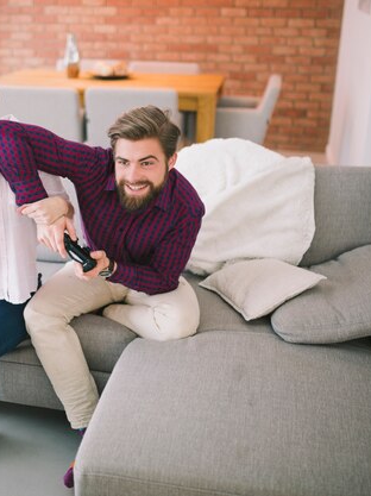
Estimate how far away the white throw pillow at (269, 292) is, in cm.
191.3
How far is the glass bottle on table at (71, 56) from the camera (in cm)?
433.6
